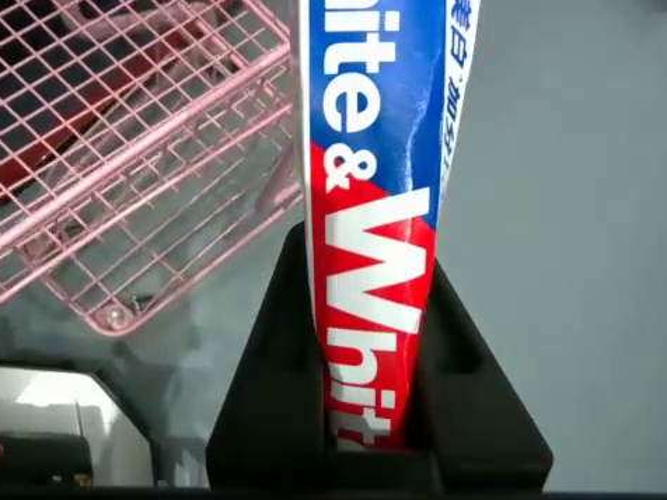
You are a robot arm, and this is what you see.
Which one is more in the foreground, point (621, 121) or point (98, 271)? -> point (98, 271)
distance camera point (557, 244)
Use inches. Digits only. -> 45.6
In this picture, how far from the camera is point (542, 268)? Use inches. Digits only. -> 44.8
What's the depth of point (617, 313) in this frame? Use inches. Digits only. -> 46.1
